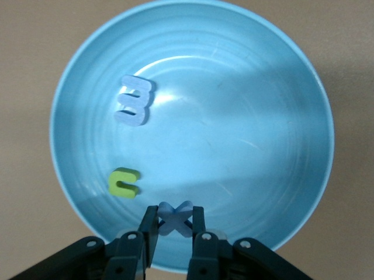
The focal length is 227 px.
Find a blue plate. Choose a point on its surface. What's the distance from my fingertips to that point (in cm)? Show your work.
Where the fingertips would meet: at (174, 228), depth ≈ 16.4 cm
Blue plate: at (246, 117), depth ≈ 17.0 cm
Ahead = object depth − fingertip depth = 17.0 − 16.4 = 0.6 cm
Right of the fingertips ≈ 5.3 cm
Down from the fingertips ≈ -8.1 cm
Total distance = √(ahead² + right² + down²) = √(0.6² + 5.3² + (-8.1)²) = 9.7 cm
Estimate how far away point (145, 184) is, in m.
0.193
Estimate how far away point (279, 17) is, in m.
0.156
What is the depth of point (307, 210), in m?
0.158
